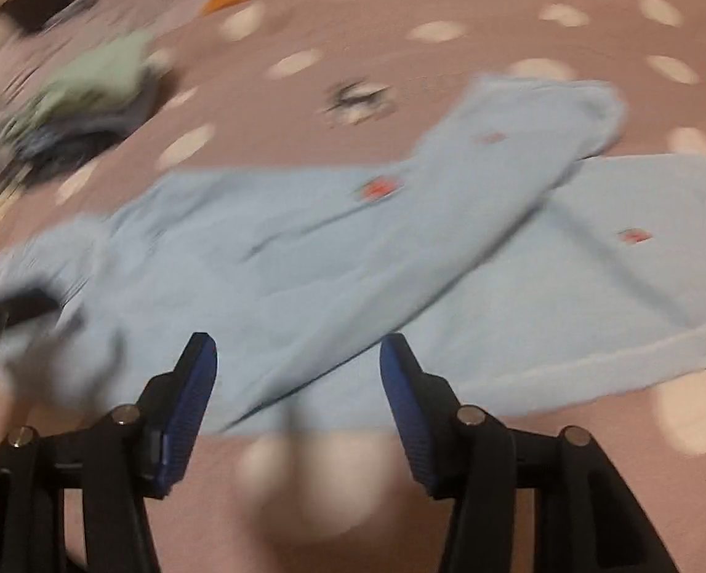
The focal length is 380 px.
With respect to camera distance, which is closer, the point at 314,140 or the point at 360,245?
the point at 360,245

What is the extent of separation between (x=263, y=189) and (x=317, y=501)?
0.22 m

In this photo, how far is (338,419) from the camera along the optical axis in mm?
168

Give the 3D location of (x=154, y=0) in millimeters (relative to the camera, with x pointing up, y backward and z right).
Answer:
(956, -858, -640)

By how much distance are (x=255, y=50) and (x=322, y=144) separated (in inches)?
12.55

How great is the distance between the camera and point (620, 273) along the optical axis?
16.9 centimetres

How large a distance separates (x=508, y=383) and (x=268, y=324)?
0.13 m

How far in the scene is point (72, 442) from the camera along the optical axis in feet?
0.21

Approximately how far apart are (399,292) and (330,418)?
0.07 meters

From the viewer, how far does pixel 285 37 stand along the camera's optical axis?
0.47m

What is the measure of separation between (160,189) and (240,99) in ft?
0.65

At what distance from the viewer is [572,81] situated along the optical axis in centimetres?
27.9

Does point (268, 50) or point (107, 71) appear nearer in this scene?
point (107, 71)

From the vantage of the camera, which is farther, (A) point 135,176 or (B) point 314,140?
(A) point 135,176

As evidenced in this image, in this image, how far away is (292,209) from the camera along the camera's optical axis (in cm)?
25.6

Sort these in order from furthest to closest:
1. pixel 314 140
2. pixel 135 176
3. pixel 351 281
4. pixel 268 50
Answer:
pixel 268 50
pixel 135 176
pixel 314 140
pixel 351 281

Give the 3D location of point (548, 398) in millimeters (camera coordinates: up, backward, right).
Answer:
(-52, -149, 89)

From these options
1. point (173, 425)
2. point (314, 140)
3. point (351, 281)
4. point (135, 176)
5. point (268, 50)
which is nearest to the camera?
point (173, 425)

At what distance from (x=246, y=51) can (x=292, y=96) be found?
208 mm

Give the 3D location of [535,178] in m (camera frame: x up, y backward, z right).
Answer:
(0.065, -0.215, 0.119)

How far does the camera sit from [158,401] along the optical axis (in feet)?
0.26

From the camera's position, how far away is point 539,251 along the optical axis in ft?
0.63

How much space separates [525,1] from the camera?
0.38 metres
